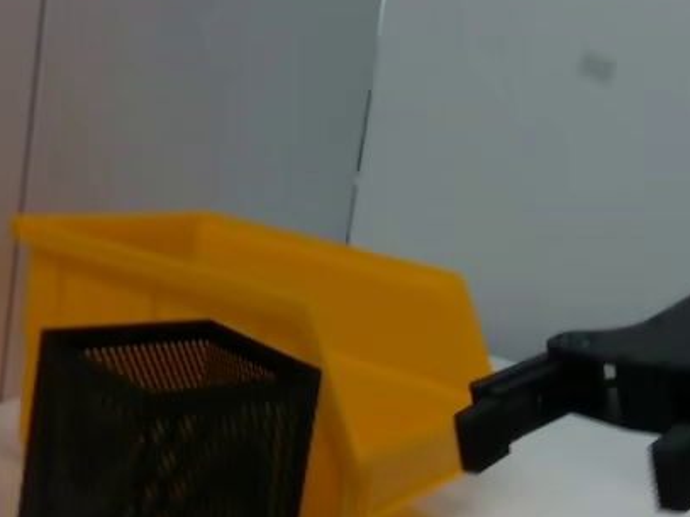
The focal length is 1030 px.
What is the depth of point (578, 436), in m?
0.69
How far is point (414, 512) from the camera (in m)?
0.52
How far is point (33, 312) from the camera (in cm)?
51.3
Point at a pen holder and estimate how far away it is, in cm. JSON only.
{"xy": [156, 472], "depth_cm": 31.9}
